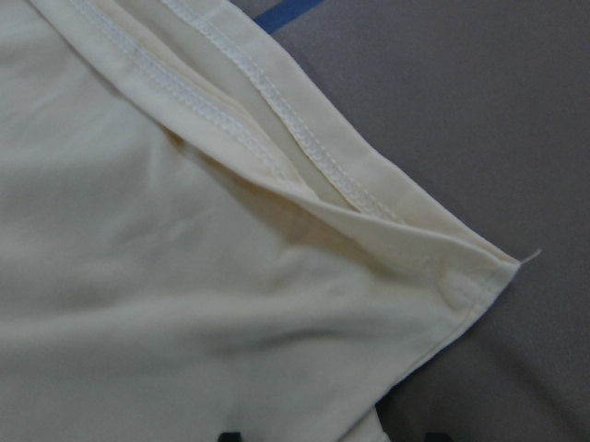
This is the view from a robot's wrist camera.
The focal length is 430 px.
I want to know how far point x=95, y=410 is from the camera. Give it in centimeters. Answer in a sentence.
The camera is separated from point x=95, y=410 by 15.1cm.
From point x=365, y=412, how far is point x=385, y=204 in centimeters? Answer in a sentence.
Taking depth into account, point x=365, y=412 and point x=385, y=204 are 7.2cm apart.
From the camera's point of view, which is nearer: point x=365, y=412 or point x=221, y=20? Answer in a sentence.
Looking at point x=365, y=412 and point x=221, y=20, the camera sits closer to point x=365, y=412.
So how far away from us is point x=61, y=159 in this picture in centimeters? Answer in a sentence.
In this image, the depth of point x=61, y=159 is roughly 17.2cm.
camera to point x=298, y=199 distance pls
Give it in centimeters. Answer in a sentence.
Point x=298, y=199 is at a depth of 15.6cm.
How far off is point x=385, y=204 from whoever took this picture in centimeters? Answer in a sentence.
By my estimate, point x=385, y=204 is 15.6cm from the camera.
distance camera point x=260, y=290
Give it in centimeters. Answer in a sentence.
Point x=260, y=290 has a depth from the camera of 15.5cm.
